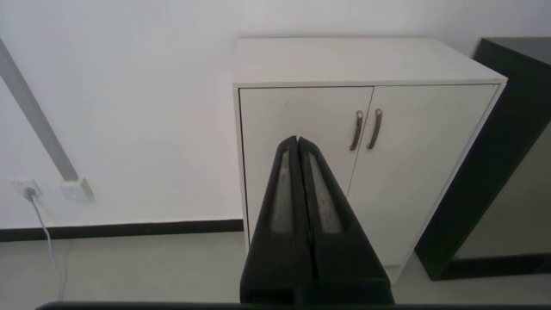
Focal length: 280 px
Quick one: depth of the white cabinet seen at (x=362, y=164)? Answer: Around 0.596 metres.
Depth comparison between point (x=179, y=257) and point (x=440, y=13): which is farther? Answer: Point (x=179, y=257).
nearer the camera? point (x=122, y=196) or point (x=195, y=120) Answer: Point (x=195, y=120).
Can you tell how far point (x=98, y=60) is from the camera? Answer: Around 0.674 metres.
Now determine: point (x=224, y=247) or point (x=60, y=124), which is farther from the camera? Answer: Point (x=224, y=247).
What's the straight distance from the white cabinet seen at (x=362, y=164) over to point (x=60, y=124)? Answer: Around 0.797 metres.
How far off is point (x=195, y=120) from point (x=224, y=247)? Answer: Around 0.509 metres.
how far apart point (x=179, y=257) and point (x=98, y=60) Answer: Around 0.692 metres.
